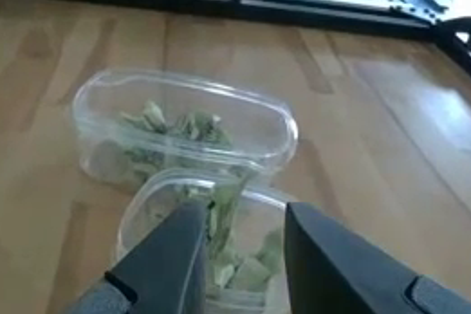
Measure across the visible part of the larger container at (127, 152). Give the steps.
Actual span: about 14.1 cm
Opposite edges: (76, 128), (296, 128)
Span in the image = 296 - 76 = 220 px
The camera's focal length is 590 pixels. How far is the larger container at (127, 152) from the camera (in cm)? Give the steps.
Depth = focal length * actual span / span in the image = 590 * 14.1 / 220 = 37.8 cm
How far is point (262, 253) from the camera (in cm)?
26.5
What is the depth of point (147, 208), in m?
0.283
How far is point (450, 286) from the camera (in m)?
0.340
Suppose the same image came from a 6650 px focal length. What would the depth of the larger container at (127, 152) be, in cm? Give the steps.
Depth = focal length * actual span / span in the image = 6650 * 14.1 / 220 = 426.2 cm
